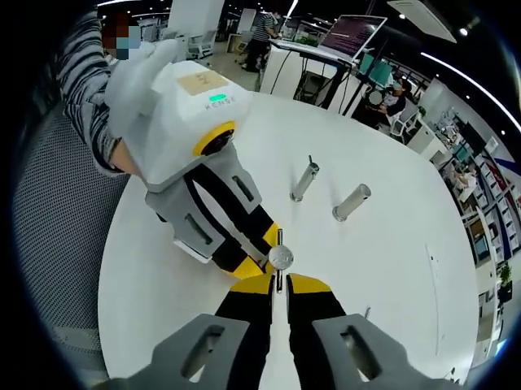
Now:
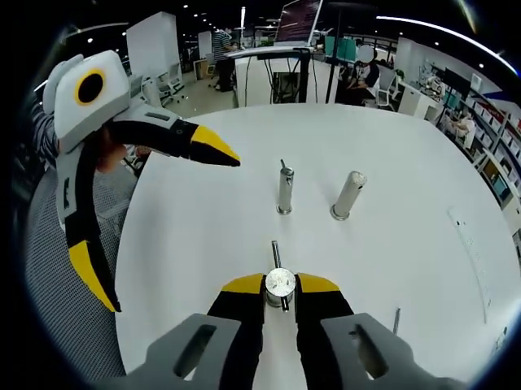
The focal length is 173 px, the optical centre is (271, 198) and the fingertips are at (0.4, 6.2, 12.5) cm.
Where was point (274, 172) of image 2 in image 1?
[297, 163]
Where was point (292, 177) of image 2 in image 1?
[316, 172]
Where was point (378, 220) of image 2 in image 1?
[369, 231]
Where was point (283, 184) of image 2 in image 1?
[307, 175]
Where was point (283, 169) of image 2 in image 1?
[312, 163]
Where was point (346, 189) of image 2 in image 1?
[352, 196]
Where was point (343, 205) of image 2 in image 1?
[344, 209]
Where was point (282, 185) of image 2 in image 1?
[305, 176]
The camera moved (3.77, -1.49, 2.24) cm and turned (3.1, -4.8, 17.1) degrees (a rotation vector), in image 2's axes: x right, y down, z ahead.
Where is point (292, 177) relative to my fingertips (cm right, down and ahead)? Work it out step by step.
Same point in image 1: (316, 172)
Lens distortion: small
With the camera's turn undone = (316, 172) rotated by (-3.1, 4.8, -17.1) degrees = (323, 166)
Parallax in x = 323 - 292 = 31 px
Pixels from centre = 323 - 271 = 52 px
Depth = (focal length × move right - pixels from centre × move ahead) / parallax = (173 × 3.77 - 52 × 2.24) / 31 = (652.21 - 116.48) / 31 = 535.73 / 31 = 17.3 cm
Right of the camera = (x - centre x) × depth / focal length = (292 - 271) × 17.3 / 173 = 2.1 cm
Down from the camera = (y - centre y) × depth / focal length = (177 - 198) × 17.3 / 173 = -2.1 cm
Offset = (right, down, depth) - fingertips = (2.1, -2.1, 17.3) - (0.4, 6.2, 12.5) = (1.7, -8.3, 4.8) cm
Would the fingertips close on that exact spot? no
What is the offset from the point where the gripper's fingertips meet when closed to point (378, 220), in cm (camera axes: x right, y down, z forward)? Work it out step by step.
Same point in image 1: (369, 231)
Lens distortion: large, but it mostly cancels out here
With the camera's turn undone = (369, 231) rotated by (-3.1, 4.8, -17.1) degrees = (397, 208)
Parallax in x = 397 - 378 = 19 px
Pixels from centre = 397 - 271 = 126 px
Depth = (focal length × move right - pixels from centre × move ahead) / parallax = (173 × 3.77 - 126 × 2.24) / 19 = (652.21 - 282.24) / 19 = 369.97 / 19 = 19.5 cm
Right of the camera ≈ 14.1 cm
Down from the camera ≈ 2.9 cm
Offset = (right, down, depth) - fingertips = (14.1, 2.9, 19.5) - (0.4, 6.2, 12.5) = (13.7, -3.3, 7.0) cm
Would the fingertips close on that exact spot? no
